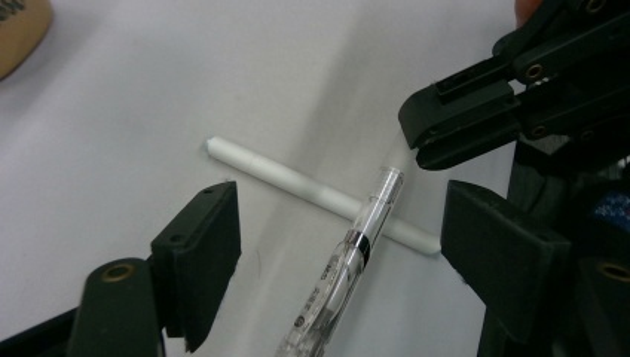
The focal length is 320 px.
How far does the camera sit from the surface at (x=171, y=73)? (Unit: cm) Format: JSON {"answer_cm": 20.6}
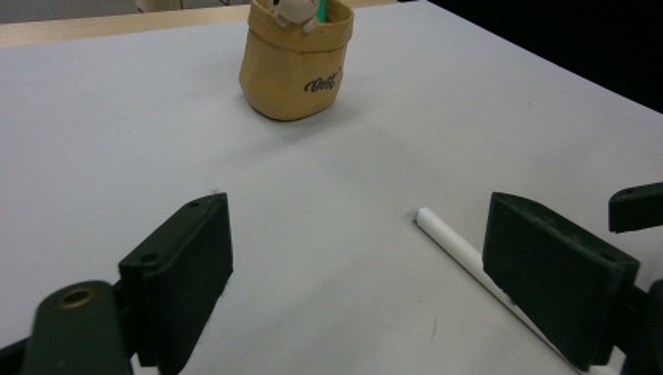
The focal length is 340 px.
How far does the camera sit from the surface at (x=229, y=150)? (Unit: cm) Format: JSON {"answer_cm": 24.2}
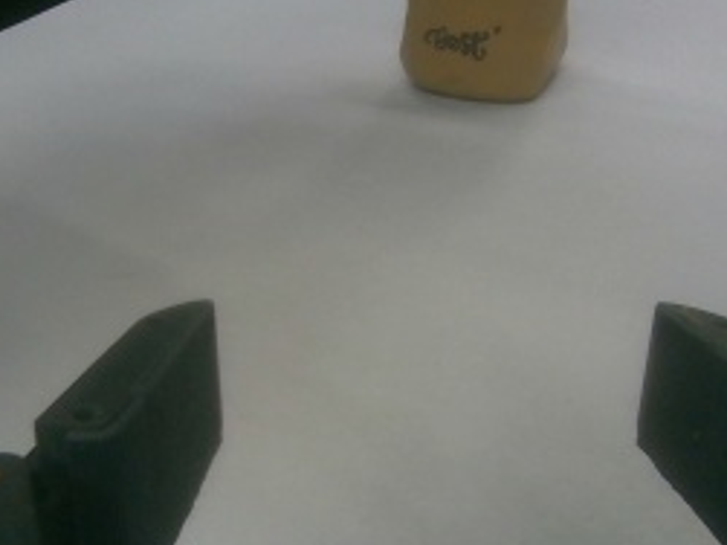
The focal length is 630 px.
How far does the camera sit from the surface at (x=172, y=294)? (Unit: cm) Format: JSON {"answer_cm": 24.3}
